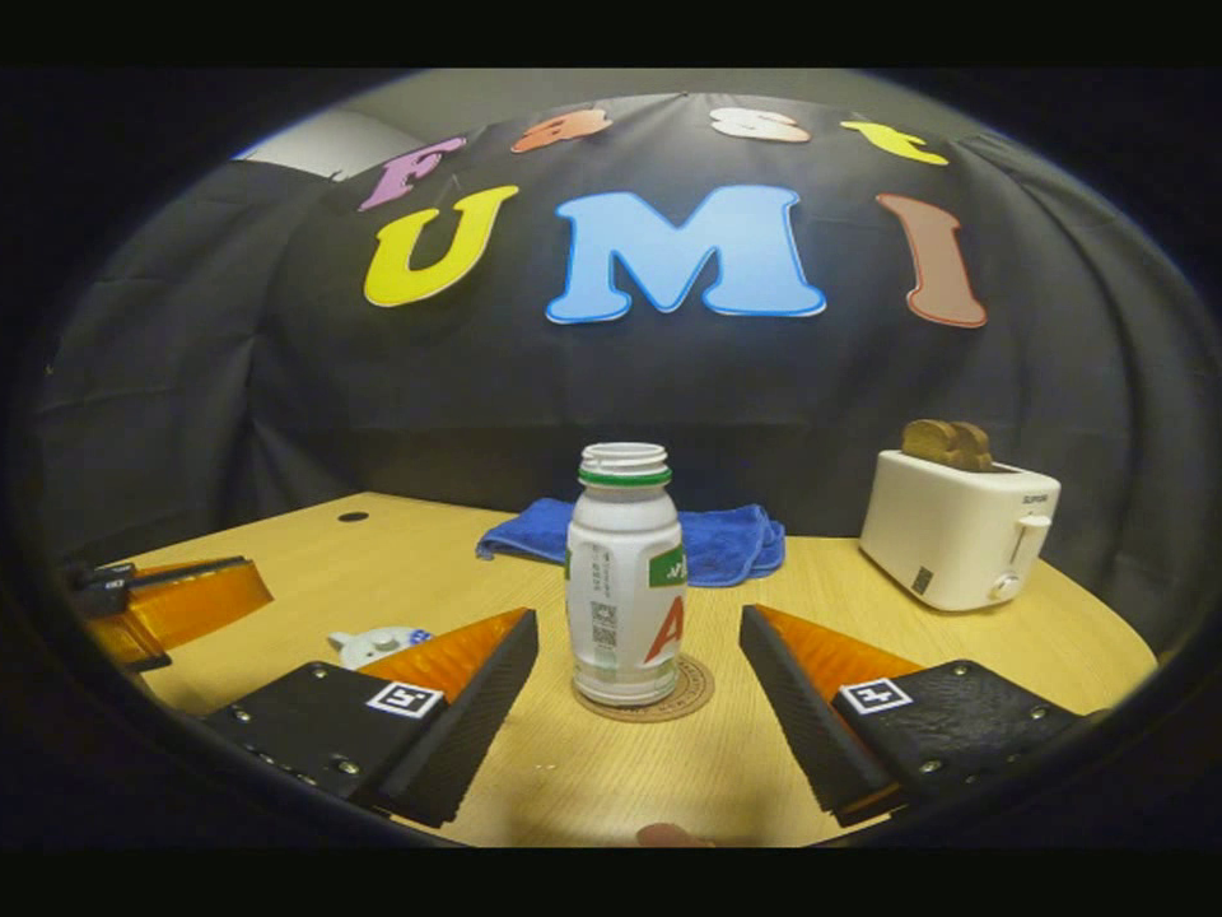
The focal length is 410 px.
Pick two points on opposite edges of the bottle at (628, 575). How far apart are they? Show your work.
True size: about 6.1 cm
Opposite edges: (565, 575), (686, 575)
Size in pixels = 686 - 565 = 121 px
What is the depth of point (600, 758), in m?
0.168
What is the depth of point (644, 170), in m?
0.455
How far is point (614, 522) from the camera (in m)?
0.187
